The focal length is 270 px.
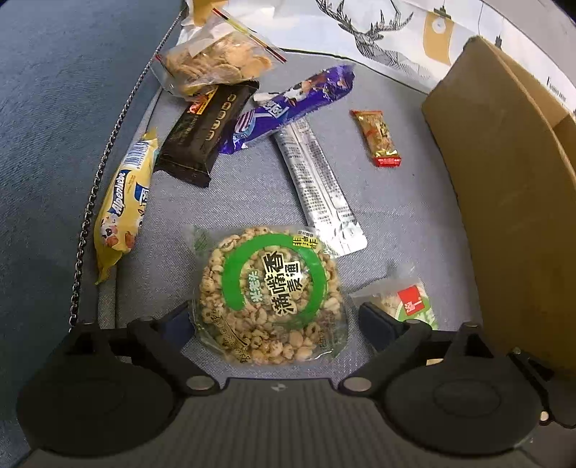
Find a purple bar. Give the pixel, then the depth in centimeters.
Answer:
(288,104), 17.1 centimeters

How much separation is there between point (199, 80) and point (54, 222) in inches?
6.20

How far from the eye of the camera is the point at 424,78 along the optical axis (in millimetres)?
302

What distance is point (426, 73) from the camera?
31.1 centimetres

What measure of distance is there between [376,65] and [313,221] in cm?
25.8

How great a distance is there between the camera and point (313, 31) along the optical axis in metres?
0.305

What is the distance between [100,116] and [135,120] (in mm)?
64

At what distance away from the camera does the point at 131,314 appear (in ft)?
0.501

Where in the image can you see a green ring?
(270, 292)

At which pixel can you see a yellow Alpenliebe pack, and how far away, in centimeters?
[122, 205], 14.9 centimeters

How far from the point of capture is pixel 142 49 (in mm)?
169

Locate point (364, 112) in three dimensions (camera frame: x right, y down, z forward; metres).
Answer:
(0.085, -0.129, 0.238)

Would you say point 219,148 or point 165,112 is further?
point 165,112

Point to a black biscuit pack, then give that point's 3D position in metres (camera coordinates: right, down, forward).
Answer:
(205, 133), at (-0.057, -0.082, 0.190)

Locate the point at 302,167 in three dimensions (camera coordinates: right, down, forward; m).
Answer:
(0.017, -0.056, 0.200)

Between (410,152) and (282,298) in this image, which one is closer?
(282,298)

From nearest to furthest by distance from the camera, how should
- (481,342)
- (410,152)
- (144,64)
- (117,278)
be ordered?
1. (481,342)
2. (117,278)
3. (144,64)
4. (410,152)

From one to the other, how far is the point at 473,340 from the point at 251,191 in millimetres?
169

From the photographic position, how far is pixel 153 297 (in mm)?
159

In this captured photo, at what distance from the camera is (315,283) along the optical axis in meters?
0.133

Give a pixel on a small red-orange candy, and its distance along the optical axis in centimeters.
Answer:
[378,139], 22.3 centimeters

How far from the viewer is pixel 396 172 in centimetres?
22.5

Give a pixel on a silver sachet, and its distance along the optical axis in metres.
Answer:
[320,187], 0.198 metres
